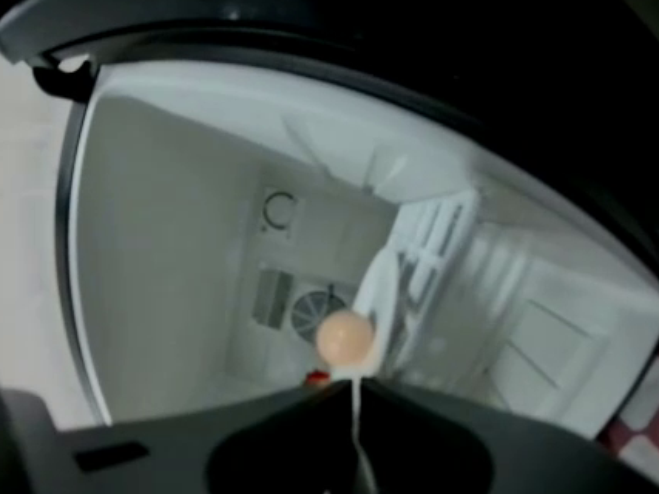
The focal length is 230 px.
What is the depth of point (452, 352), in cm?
32.1
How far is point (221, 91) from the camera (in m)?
0.07
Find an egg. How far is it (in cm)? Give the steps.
Location: (344, 335)
Edge pixels: (341, 311), (348, 366)
Size in the image = √((348 − 341)² + (366 − 311)²) = 55 px
True size ≈ 3.8 cm
Distance = focal length × true size ÷ size in the image = 230 × 3.8 ÷ 55 = 15.9 cm
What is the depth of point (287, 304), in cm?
30.5
